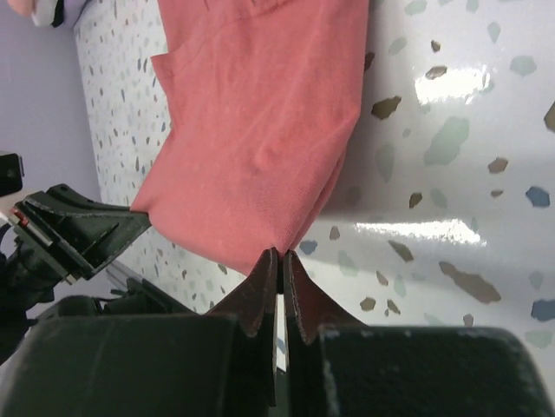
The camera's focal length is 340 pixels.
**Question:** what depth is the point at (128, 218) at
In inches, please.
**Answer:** 13.6 inches

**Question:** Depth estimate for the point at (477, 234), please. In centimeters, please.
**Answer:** 16.3 centimeters

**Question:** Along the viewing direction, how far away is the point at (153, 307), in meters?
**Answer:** 0.535 meters

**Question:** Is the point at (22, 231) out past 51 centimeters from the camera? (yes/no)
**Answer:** No

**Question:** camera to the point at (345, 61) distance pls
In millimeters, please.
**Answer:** 189 millimeters

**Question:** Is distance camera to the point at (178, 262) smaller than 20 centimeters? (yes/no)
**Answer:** No

